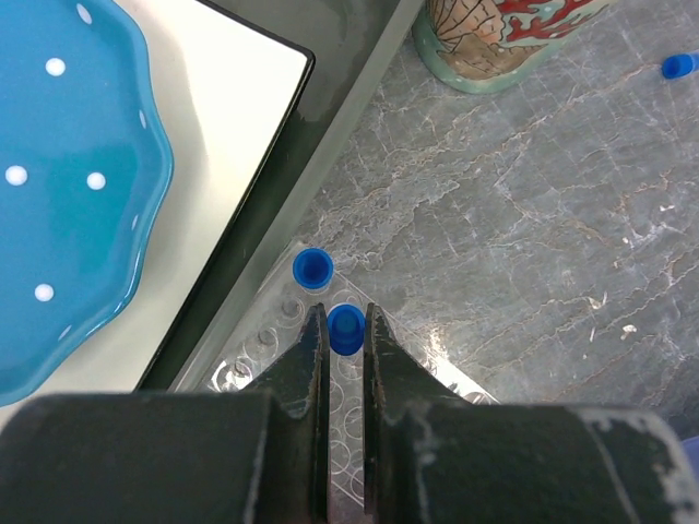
Compared with the blue dotted plate at (85, 155), is the dark tray at (353, 37) on the right or the left in the picture?
Right

If a person carried the dark tray at (353, 37) to the blue cap at (345, 319), would they be moving it farther from the camera or closer to the camera?
Closer

To bring the blue cap at (345, 319) over to the blue dotted plate at (85, 155), does the robot need to move it down or up in the image?
Up

